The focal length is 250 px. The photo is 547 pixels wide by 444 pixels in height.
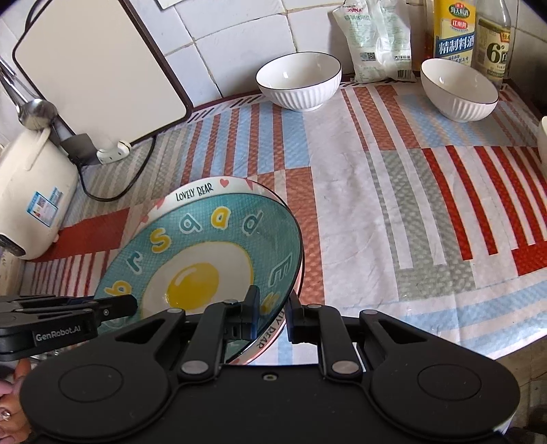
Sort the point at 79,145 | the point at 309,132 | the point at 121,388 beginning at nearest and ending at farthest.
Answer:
the point at 121,388
the point at 309,132
the point at 79,145

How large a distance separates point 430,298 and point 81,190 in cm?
62.6

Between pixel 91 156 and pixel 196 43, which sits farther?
pixel 91 156

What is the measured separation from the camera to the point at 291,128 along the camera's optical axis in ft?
1.048

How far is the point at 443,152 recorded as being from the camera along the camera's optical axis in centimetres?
23.9

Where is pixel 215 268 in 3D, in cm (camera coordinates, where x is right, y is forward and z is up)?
(-4.5, 20.8, -2.6)

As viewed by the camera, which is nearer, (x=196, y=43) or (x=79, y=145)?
(x=196, y=43)

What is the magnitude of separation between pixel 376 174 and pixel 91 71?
0.469 meters

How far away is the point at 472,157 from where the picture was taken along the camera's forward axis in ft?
0.738

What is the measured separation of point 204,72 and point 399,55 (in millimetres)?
316

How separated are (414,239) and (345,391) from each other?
0.670 ft

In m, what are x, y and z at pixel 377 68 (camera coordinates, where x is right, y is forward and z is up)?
(0.159, 0.292, 0.248)

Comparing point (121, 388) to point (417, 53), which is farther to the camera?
point (417, 53)

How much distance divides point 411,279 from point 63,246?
561 mm

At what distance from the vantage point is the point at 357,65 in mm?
304

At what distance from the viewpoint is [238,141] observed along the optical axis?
336mm

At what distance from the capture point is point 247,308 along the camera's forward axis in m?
0.107

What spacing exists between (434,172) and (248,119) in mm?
267

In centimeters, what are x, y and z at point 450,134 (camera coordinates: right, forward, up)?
(23.4, 24.7, 13.3)

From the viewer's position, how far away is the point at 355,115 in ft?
0.985

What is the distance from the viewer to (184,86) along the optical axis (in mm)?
380

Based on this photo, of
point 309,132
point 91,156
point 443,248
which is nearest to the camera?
point 443,248

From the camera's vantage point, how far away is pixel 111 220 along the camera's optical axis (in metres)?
0.355
